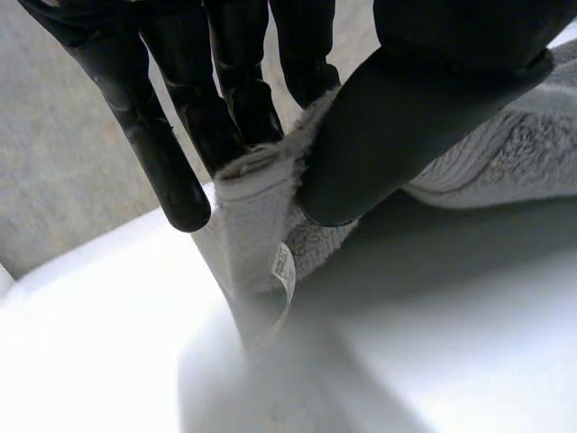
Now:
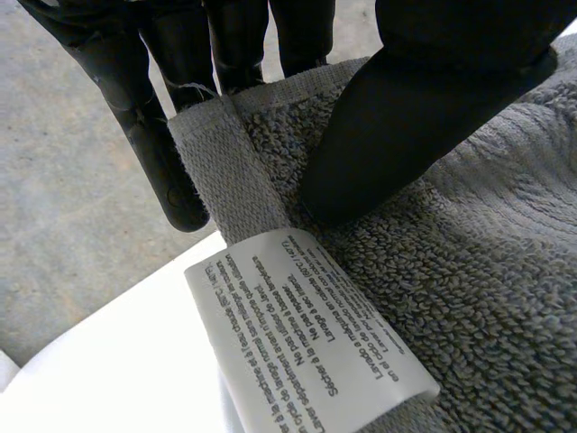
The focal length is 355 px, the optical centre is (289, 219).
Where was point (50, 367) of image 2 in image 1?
[43, 280]
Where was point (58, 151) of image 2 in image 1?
[61, 124]
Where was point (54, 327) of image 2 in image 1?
[43, 255]
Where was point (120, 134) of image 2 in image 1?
[112, 119]
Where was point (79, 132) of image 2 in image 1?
[79, 112]
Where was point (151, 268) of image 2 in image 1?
[122, 220]
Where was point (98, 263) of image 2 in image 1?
[82, 212]
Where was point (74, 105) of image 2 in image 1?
[78, 92]
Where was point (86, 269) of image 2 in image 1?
[72, 215]
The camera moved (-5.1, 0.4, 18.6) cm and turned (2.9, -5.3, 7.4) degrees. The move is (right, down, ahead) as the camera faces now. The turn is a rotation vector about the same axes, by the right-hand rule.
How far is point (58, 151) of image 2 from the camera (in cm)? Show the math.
In image 1: (61, 124)
Lens distortion: small
Corrected for the turn = (61, 124) rotated by (-2.9, 5.3, -7.4) degrees = (98, 174)
Shift in x = 98 - 58 = 40 px
Pixels from centre = 98 - 289 = -191 px
Depth = (focal length * move right - pixels from centre * move ahead) / shift = (355 * (-5.1) - (-191) * 18.6) / 40 = (-1810.5 - (-3552.6)) / 40 = 1742.1 / 40 = 43.6 cm
